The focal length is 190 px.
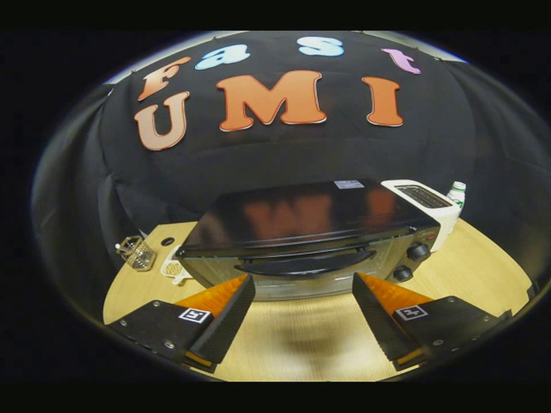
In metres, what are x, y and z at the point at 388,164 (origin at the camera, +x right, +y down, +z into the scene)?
(0.463, -0.211, 0.665)

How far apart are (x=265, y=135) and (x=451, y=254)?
0.755 meters

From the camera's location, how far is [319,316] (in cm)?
27.0

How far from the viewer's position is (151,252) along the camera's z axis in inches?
20.62

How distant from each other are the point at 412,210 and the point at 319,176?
0.520 metres

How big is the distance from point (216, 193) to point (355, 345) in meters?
0.785

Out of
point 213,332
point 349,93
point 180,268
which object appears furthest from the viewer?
point 349,93

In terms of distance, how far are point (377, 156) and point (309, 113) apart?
33.8 centimetres

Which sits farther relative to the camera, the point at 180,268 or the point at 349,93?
the point at 349,93

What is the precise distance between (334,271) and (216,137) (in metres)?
0.699

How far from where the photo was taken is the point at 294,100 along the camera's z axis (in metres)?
0.578

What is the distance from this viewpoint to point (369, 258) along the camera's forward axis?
202 millimetres

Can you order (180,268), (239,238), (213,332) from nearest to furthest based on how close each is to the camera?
1. (213,332)
2. (239,238)
3. (180,268)

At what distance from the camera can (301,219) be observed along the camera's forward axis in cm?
25.1

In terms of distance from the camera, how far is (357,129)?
2.011 feet

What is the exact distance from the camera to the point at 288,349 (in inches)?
8.40

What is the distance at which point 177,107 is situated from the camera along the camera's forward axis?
605mm

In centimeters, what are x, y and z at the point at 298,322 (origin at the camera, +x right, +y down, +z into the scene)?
(3.2, 23.1, 26.7)

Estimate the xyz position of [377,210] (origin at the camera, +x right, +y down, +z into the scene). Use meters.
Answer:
(0.147, 0.006, 0.244)

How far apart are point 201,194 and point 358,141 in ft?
2.338

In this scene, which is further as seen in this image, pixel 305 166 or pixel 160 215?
pixel 160 215

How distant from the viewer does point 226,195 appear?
39.7 cm

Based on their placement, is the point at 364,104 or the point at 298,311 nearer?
the point at 298,311
